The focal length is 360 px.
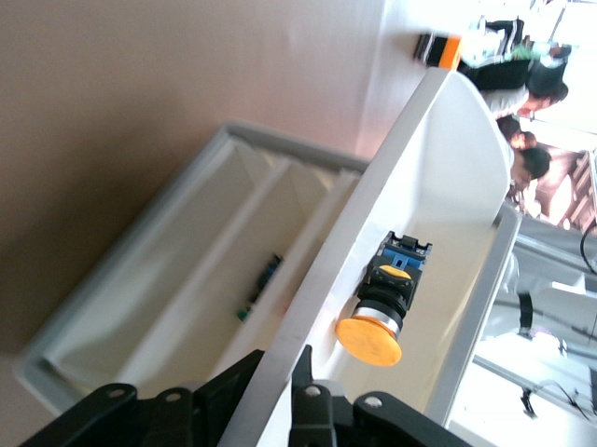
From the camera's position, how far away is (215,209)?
1.142ft

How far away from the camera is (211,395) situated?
0.378 ft

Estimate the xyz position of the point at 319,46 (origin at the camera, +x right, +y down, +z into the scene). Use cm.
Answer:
(2.3, -23.3, 46.0)

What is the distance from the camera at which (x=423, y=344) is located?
268 mm

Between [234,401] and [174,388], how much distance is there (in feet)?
0.071

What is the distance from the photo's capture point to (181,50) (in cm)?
29.6

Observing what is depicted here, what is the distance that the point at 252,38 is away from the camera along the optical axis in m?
0.357

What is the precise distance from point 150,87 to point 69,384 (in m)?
0.236

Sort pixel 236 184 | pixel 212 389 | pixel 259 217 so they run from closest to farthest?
pixel 212 389, pixel 259 217, pixel 236 184

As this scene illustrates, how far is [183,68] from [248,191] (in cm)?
12.4

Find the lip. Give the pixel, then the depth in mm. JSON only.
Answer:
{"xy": [321, 289], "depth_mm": 144}

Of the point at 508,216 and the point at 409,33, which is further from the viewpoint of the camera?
the point at 409,33

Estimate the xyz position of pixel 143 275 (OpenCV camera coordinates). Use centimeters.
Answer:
(-14.0, 4.2, 31.9)

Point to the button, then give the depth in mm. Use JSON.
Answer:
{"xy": [379, 312], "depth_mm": 197}

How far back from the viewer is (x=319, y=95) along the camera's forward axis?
0.507 metres

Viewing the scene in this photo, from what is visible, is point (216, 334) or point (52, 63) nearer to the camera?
point (52, 63)

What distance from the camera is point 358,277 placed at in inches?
8.46

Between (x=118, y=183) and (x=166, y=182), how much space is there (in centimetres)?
4.9

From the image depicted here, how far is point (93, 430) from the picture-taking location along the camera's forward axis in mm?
96
